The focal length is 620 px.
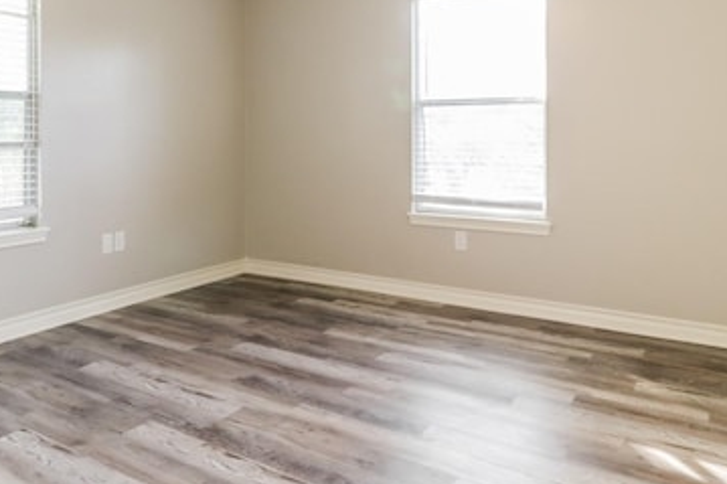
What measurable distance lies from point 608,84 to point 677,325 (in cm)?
147

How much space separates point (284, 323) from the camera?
4012 mm

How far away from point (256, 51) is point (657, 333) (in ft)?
11.9

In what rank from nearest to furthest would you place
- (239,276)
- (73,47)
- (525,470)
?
(525,470) < (73,47) < (239,276)

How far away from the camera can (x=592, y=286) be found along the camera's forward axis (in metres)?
4.09

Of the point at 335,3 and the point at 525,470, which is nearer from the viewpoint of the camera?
the point at 525,470

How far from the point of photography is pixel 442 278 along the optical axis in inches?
180

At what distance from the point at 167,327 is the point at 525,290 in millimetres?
2339

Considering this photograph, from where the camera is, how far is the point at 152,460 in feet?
7.59

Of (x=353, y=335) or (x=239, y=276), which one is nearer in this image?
(x=353, y=335)

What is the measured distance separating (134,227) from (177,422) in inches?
83.0

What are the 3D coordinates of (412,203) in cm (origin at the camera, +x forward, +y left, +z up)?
(464, -34, 30)

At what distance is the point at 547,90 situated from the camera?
405 cm

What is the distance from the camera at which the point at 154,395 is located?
286cm

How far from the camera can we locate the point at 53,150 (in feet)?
12.1

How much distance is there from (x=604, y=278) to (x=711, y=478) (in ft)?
5.98

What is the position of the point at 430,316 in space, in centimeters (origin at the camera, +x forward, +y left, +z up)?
(421, -42, -48)

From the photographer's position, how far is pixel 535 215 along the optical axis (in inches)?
166

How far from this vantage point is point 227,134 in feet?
16.9

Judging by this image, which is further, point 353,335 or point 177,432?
point 353,335

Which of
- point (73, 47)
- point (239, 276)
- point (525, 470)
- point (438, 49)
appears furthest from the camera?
point (239, 276)

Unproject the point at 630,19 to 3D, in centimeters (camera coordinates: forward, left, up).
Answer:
(375, -157, 133)

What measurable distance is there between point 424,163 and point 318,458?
8.73 feet
